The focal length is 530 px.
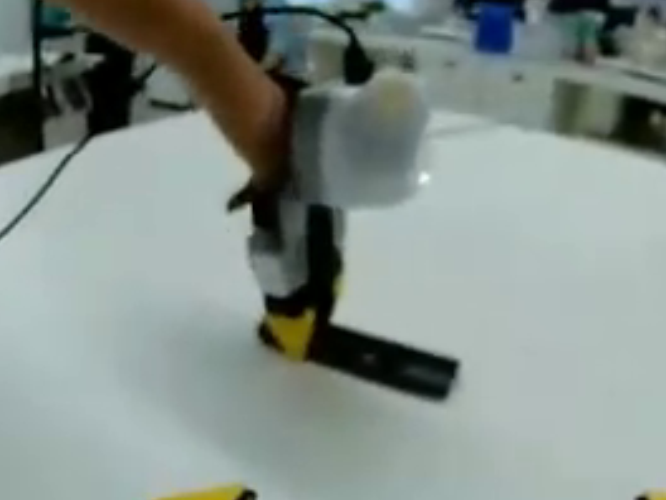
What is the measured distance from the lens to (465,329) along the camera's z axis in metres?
0.413

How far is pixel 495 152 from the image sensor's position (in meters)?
0.913

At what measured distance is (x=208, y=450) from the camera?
0.296 metres

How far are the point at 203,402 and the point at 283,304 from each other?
8.4 centimetres

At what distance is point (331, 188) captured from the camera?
0.289m

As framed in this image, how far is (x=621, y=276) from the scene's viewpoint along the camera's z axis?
19.57 inches

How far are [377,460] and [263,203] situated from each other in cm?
16.2

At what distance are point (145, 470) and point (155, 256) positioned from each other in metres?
0.271

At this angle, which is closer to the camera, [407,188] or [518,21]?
[407,188]

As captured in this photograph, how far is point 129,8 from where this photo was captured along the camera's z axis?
0.234m

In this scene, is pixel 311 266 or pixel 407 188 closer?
pixel 407 188

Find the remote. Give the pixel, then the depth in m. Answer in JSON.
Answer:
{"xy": [389, 362], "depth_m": 0.359}

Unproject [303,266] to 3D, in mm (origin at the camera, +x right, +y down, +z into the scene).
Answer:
(-18, 10, 333)

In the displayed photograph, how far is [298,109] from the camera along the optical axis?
0.292m

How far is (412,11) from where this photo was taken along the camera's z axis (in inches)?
206.10

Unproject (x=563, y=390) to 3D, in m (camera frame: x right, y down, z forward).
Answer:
(0.160, 0.101, 0.343)

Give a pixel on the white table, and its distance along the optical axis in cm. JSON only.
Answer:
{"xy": [636, 344], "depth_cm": 38.8}

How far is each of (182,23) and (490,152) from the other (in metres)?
0.739

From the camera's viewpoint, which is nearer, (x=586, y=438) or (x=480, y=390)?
(x=586, y=438)
